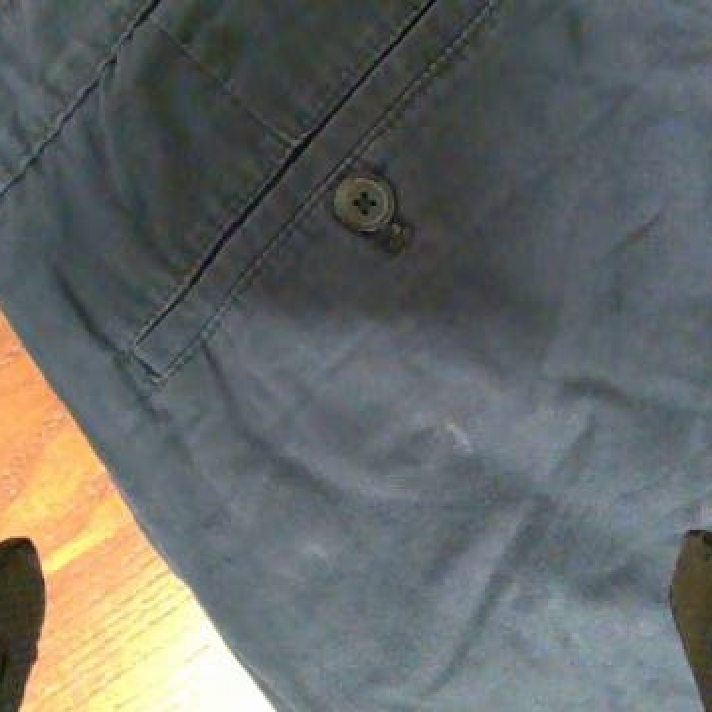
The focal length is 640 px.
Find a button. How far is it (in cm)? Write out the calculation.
Location: (364, 194)
Endpoints: (335, 202), (394, 202)
Span in pixels = 394 - 335 = 59 px
Real span: about 1.5 cm
Depth = focal length * real span / span in pixels = 640 * 1.5 / 59 = 16.3 cm
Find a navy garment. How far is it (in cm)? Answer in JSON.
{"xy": [426, 426], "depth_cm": 16.6}
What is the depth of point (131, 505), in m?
0.180
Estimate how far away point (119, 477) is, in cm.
17.9
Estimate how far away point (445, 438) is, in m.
0.166
